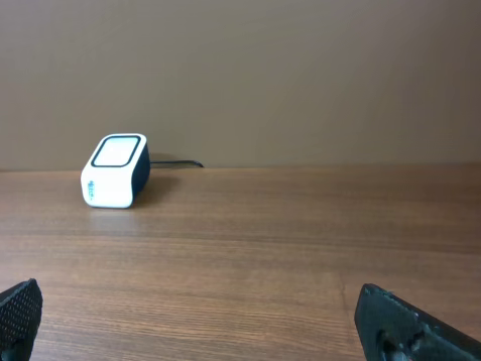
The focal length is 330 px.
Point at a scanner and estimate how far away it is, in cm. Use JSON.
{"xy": [114, 170], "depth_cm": 51.5}
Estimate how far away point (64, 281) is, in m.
0.383
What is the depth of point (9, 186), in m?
0.659
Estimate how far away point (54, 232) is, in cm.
48.3
